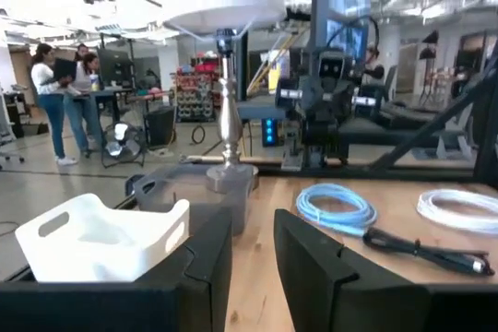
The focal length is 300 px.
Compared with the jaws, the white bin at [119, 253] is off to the left.
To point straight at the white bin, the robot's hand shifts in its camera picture down.
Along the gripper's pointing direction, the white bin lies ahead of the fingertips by 17.4 centimetres.
